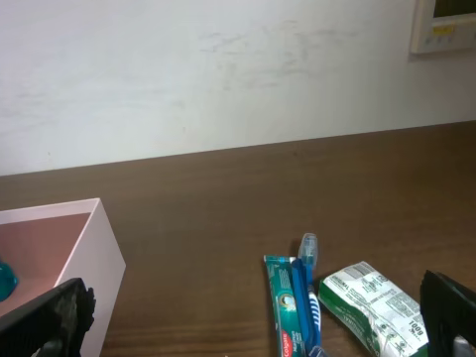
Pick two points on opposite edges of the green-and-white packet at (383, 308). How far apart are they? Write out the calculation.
Real size ≈ 5.1 cm
Opposite edges: (357, 335), (402, 290)
Apparent size = sqrt((402 - 357)^2 + (335 - 290)^2) = 64 px
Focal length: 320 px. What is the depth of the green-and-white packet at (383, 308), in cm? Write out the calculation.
Depth = focal length * real size / apparent size = 320 * 5.1 / 64 = 25.5 cm
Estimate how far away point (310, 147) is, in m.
0.600
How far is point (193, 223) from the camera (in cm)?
42.6
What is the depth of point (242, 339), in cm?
27.0
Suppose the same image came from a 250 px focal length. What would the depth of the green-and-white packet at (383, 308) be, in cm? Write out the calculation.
Depth = focal length * real size / apparent size = 250 * 5.1 / 64 = 19.9 cm
